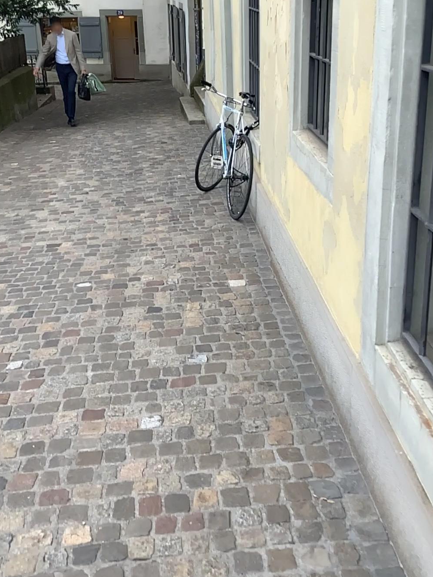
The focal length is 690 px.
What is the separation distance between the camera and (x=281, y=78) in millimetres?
3828

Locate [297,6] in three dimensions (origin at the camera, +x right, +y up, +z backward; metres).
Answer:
(0.39, 1.37, -3.28)

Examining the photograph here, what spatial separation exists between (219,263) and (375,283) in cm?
233

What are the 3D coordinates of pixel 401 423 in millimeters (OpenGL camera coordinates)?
(531, -386, -2026)

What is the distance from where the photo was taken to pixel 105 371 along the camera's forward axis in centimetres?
324

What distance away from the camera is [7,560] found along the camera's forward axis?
215 centimetres

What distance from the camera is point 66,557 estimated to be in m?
2.15

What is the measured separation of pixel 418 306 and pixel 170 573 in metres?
1.10

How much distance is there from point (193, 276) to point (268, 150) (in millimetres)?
921

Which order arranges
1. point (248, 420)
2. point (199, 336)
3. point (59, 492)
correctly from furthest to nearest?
1. point (199, 336)
2. point (248, 420)
3. point (59, 492)

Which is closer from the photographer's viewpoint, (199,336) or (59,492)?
(59,492)

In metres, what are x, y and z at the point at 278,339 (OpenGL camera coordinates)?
(0.31, -0.25, -3.47)

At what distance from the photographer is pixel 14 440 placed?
2762 mm

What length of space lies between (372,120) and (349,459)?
1.21 meters

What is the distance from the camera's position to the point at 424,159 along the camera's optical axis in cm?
202

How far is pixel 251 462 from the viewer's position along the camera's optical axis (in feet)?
8.36

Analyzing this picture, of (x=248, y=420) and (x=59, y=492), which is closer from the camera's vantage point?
(x=59, y=492)

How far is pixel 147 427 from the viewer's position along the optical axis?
2.80 m

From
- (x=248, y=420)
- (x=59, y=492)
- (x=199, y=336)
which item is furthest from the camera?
(x=199, y=336)

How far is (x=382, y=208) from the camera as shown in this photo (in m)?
2.13

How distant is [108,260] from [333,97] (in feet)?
7.81

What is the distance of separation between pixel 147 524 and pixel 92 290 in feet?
6.93
